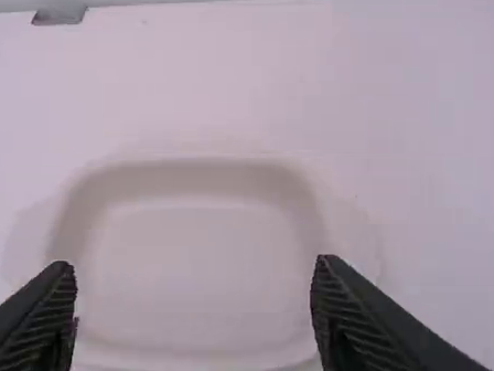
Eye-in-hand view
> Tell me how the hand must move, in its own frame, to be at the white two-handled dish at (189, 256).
0.1 inches to the left, 5.8 inches down, 6.5 inches forward
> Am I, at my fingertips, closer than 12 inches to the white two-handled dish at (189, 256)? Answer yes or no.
yes
